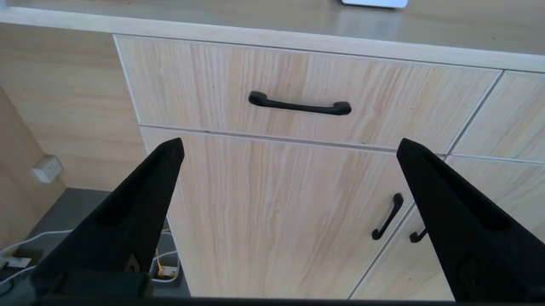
Okay, the spot at <33, 133> versus the spot at <312, 243>: which one's closer to the camera?
The spot at <312, 243>
Kindly provide the distance between the spot at <48, 232> and the spot at <33, 133>.
Approximately 40.2 cm
the spot at <351, 141> or the spot at <36, 241> nearer to camera
The spot at <351, 141>
How far does the spot at <48, 232> lie from the point of view of this shot?
Approximately 115.2 cm
